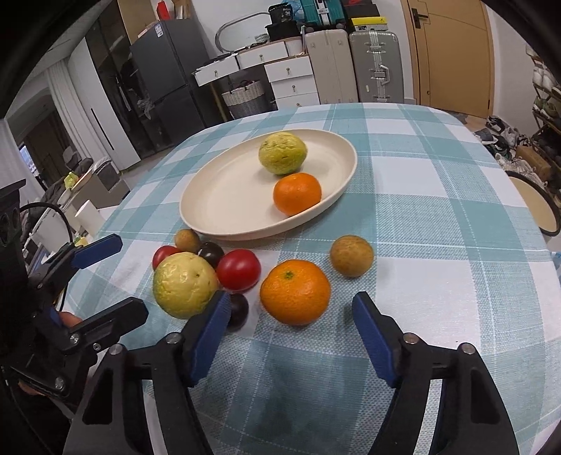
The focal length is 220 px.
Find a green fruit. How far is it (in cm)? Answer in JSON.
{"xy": [283, 152], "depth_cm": 20.6}
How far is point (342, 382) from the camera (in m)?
0.099
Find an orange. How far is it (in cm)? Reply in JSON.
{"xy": [295, 294], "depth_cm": 10.9}
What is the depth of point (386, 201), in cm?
18.2
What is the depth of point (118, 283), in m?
0.198
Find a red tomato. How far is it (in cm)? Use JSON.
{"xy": [238, 271], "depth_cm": 13.9}
